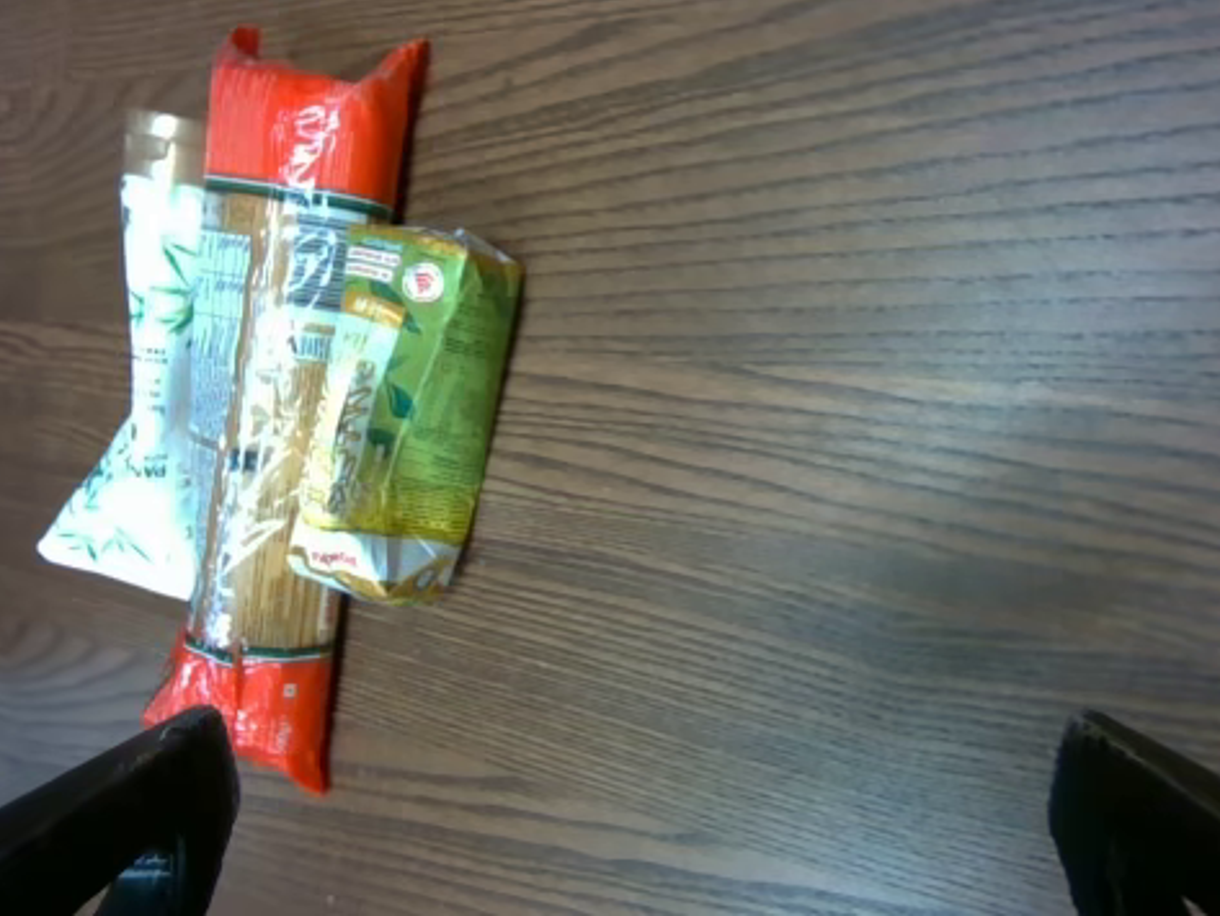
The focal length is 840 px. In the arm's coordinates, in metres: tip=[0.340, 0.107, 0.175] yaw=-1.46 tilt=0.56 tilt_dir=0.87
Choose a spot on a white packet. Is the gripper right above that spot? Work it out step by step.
White packet: at (125, 532)
Going straight down, the gripper lands at: (876, 543)
Gap right in the image: about -0.325 m
Gap up in the image: about -0.013 m
Image right, in the arm's axes = (cos(yaw), sin(yaw)) = (cos(-1.46), sin(-1.46)) = (0.111, -0.994)
Image up, in the arm's axes = (-sin(yaw), cos(yaw)) = (0.994, 0.111)
Move = gap right * image right + gap up * image up = -0.325 * (0.111, -0.994) + (-0.013) * (0.994, 0.111) = (-0.049, 0.322) m
Goal = tip + move = (0.340, 0.107) + (-0.049, 0.322) = (0.291, 0.429) m
Length of the move = sqrt((-0.049)^2 + 0.322^2) = 0.326 m
Lined up (within 0.02 m)? 0.326 >= 0.02, so no
